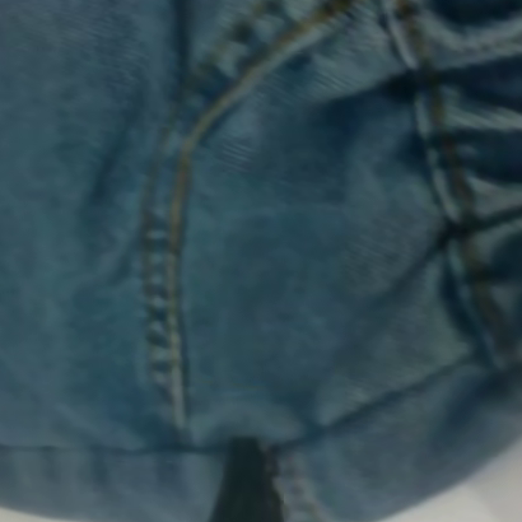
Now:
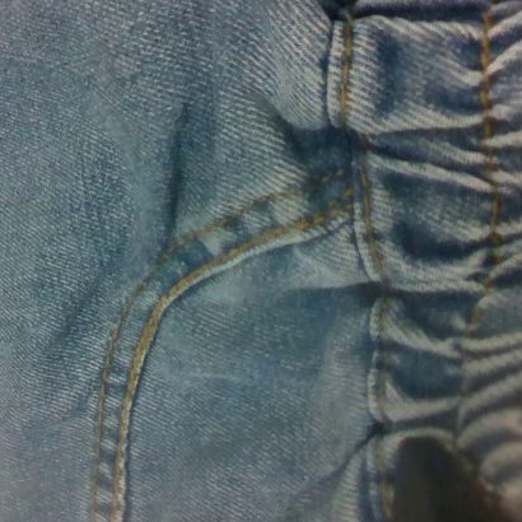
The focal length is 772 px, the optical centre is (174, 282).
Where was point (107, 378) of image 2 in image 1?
[147, 235]
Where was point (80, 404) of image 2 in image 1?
[125, 265]
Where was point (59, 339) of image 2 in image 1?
[93, 200]
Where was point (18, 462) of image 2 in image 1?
[74, 335]
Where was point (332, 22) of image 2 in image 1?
out of view
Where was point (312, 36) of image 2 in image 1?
out of view
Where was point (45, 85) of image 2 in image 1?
out of view
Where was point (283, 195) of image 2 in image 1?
out of view
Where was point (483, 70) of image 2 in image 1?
out of view
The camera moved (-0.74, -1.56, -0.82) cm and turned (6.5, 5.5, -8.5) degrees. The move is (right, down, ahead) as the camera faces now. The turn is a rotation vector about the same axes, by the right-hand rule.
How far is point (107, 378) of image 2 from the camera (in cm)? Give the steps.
In image 1: (147, 235)
Lens distortion: small
Without the rotation = (147, 235) rotated by (-6.5, -5.5, 8.5) degrees = (73, 313)
Shift in y = 313 − 378 = -65 px
Pixels from centre = 313 − 282 = 31 px
Depth = (focal length × move down − pixels from centre × move ahead) ÷ shift = (772 × (-1.56) − 31 × (-0.82)) ÷ (-65) = (-1204.32 − (-25.42)) ÷ (-65) = -1178.9 ÷ (-65) = 18.1 cm
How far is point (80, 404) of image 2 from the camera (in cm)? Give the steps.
In image 1: (125, 265)
Lens distortion: small
Without the rotation = (125, 265) rotated by (-6.5, -5.5, 8.5) degrees = (46, 340)
Shift in y = 340 − 404 = -64 px
Pixels from centre = 340 − 282 = 58 px
Depth = (focal length × move down − pixels from centre × move ahead) ÷ shift = (772 × (-1.56) − 58 × (-0.82)) ÷ (-64) = (-1204.32 − (-47.56)) ÷ (-64) = -1156.76 ÷ (-64) = 18.1 cm
